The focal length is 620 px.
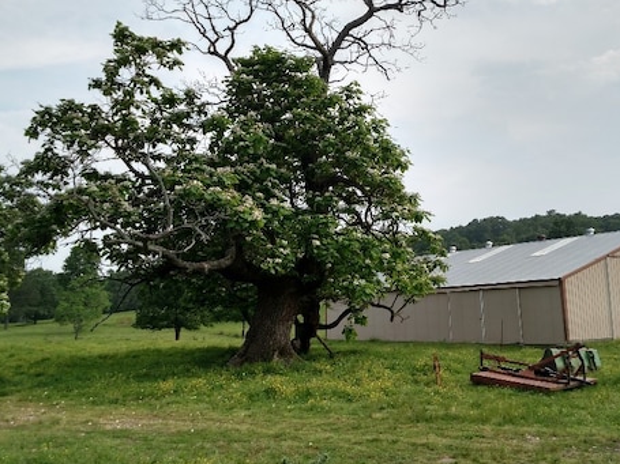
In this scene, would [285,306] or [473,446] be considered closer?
[473,446]

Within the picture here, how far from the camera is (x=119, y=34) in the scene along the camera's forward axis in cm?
2010

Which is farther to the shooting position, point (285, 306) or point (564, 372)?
point (285, 306)

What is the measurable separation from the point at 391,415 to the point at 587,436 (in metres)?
4.19

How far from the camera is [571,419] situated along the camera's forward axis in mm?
12900

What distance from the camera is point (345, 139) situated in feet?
70.3

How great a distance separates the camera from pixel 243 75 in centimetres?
2252

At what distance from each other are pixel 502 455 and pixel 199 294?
58.7 feet

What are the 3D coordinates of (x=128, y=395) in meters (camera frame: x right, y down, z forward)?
(-5.21, 4.70, 18.31)

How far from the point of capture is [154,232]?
22697 mm

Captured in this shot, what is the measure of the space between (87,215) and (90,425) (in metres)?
7.68

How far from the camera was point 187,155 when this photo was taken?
20.5 metres

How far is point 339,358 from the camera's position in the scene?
24212 millimetres

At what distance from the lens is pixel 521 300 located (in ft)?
109

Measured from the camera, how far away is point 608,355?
24655 mm

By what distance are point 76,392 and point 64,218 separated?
17.7 feet

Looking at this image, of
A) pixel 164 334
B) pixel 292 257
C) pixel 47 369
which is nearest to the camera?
pixel 292 257

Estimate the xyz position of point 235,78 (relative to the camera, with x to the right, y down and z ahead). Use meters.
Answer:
(-2.74, -5.65, 22.72)

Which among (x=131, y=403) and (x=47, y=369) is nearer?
(x=131, y=403)

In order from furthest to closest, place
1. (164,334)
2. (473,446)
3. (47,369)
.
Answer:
(164,334) → (47,369) → (473,446)

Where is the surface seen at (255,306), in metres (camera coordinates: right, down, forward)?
(-2.28, 3.13, 26.38)

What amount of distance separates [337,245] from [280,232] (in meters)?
2.00

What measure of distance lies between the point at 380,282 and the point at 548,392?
786cm
